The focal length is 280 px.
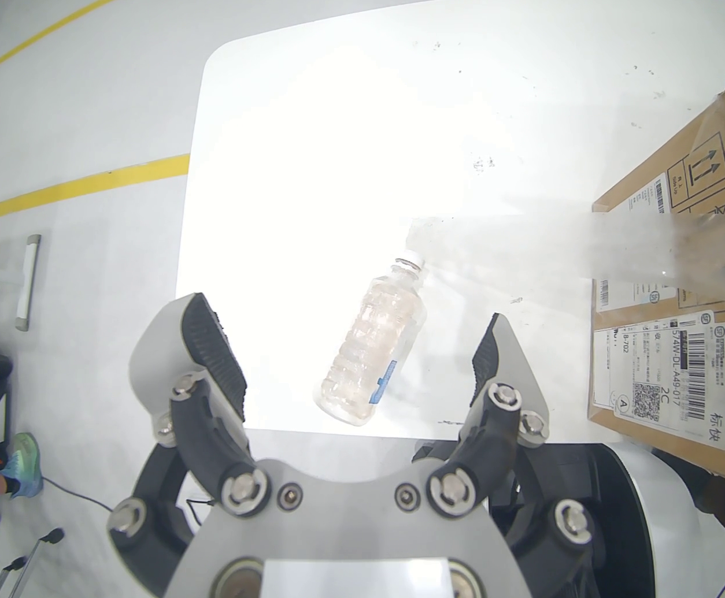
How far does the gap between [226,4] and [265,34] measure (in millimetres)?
1442

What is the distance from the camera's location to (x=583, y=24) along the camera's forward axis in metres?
0.340

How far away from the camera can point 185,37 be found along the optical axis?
4.112 ft

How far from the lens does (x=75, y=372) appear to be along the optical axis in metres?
1.057

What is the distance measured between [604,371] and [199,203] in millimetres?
521

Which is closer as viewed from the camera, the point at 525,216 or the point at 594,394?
the point at 594,394

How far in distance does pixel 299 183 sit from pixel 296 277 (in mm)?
129

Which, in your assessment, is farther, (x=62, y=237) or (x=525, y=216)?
(x=62, y=237)

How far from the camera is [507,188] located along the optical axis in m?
0.324

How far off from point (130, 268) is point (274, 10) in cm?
134.7

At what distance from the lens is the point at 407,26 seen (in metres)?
0.378

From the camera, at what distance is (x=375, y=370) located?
0.262 m

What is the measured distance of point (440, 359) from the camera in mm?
309

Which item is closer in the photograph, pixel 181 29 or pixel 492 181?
pixel 492 181

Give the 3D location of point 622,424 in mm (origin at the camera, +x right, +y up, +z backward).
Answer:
(216, -104, -220)

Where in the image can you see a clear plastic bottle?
[390, 301]

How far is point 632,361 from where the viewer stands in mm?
214

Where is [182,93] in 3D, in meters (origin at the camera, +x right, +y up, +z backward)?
(-0.829, 0.951, -1.193)
